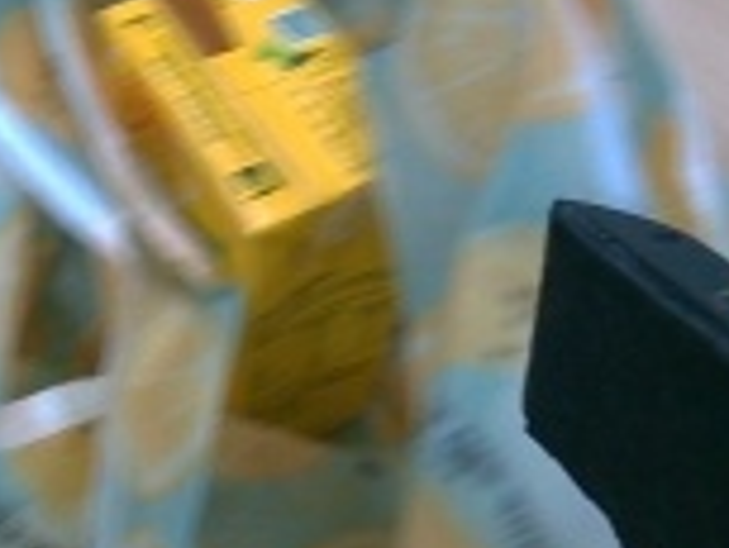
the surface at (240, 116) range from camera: 18.7 cm
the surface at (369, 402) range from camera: 26.5 cm
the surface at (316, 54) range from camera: 19.7 cm
